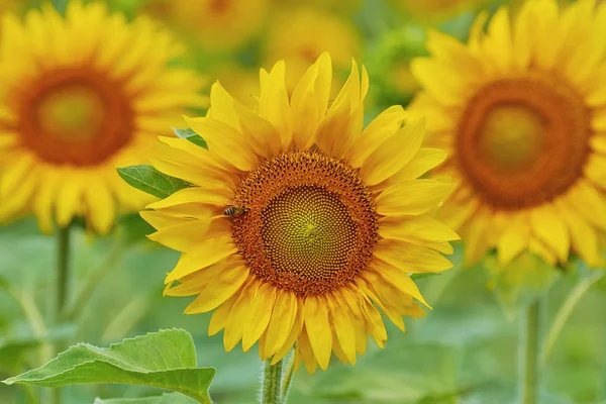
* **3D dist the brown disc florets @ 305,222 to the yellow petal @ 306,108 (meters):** 0.07
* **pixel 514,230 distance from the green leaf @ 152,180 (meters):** 0.36
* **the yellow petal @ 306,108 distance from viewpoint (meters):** 0.94
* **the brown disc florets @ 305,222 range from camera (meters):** 0.96
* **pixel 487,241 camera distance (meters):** 1.20
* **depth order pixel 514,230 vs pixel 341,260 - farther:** pixel 514,230
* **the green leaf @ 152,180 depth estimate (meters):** 0.95
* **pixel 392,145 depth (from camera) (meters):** 0.94
